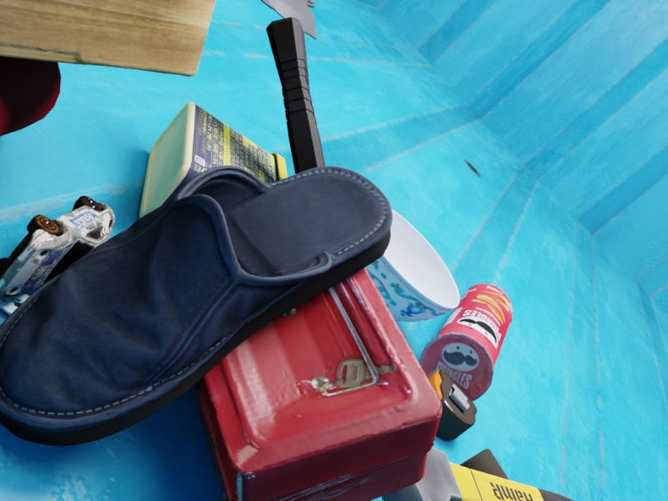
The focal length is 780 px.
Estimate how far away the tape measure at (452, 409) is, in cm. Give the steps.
Edges: (440, 370), (450, 441)
Actual size across the line of sight ≈ 6.8 cm
Size in the image = √((450 - 440)² + (441 - 370)²) = 72 px
Depth = focal length × actual size / size in the image = 780 × 6.8 / 72 = 73.7 cm
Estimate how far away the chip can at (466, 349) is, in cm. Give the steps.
Edges: (499, 288), (450, 378)
Actual size across the line of sight ≈ 11.7 cm
Size in the image = √((499 - 450)² + (378 - 288)²) = 102 px
Depth = focal length × actual size / size in the image = 780 × 11.7 / 102 = 89.5 cm
